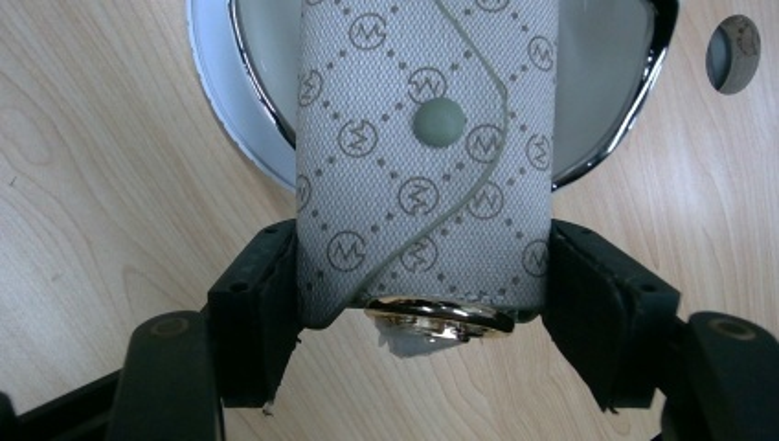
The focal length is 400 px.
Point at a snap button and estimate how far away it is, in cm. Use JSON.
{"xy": [438, 122], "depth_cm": 8.0}
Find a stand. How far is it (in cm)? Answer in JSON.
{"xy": [239, 118], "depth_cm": 16.9}
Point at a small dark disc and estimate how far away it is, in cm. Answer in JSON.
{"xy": [732, 54], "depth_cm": 27.1}
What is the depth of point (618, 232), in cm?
25.9
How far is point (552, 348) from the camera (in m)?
0.262
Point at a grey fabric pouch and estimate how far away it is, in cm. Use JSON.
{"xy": [423, 166], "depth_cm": 8.2}
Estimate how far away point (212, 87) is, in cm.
16.4
